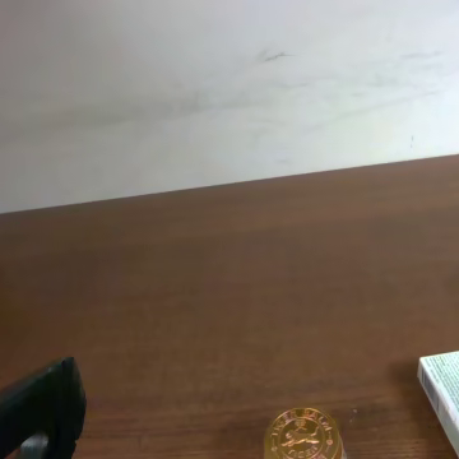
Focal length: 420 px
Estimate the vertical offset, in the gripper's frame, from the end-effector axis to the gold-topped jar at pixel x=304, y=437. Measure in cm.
down by 11.0
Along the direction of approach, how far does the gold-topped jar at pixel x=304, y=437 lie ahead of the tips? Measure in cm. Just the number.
6.8
